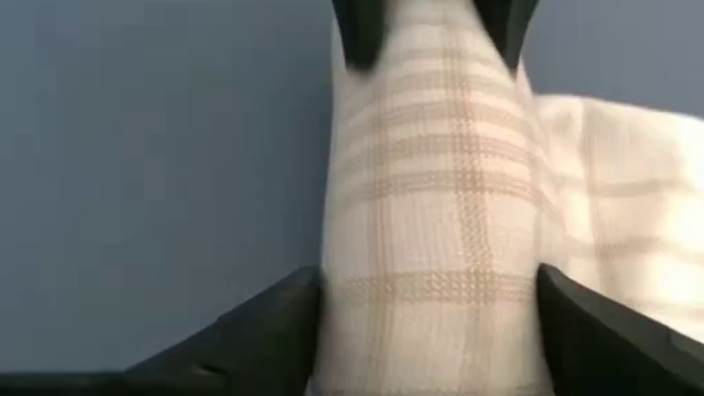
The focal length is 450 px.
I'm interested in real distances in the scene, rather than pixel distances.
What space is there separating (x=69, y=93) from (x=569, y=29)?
187mm

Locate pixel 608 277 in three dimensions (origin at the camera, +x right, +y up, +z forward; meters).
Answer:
(0.088, -0.027, 0.145)

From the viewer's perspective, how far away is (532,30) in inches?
7.12

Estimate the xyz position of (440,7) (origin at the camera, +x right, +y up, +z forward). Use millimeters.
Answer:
(22, 47, 110)

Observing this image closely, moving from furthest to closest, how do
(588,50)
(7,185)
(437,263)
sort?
(588,50) > (7,185) > (437,263)

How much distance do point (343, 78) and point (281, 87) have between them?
0.127 feet

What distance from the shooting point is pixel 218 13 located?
0.508ft

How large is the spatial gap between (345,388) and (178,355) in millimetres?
36

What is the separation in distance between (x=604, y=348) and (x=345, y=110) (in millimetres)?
77

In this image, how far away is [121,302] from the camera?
0.118 meters

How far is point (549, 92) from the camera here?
0.171m

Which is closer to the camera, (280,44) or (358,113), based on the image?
(358,113)

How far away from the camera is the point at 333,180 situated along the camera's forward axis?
0.363 feet

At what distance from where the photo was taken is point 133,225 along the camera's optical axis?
0.411ft

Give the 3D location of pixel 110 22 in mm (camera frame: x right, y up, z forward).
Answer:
(-75, 55, 147)

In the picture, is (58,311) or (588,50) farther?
(588,50)

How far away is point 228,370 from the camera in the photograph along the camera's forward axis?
0.196 ft

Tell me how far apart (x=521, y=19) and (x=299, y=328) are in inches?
3.56

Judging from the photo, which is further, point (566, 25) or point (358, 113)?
point (566, 25)

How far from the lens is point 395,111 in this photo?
104mm

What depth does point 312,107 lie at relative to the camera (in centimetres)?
14.8

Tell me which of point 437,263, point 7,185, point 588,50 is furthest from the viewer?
point 588,50

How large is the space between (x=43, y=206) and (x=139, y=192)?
0.075ft
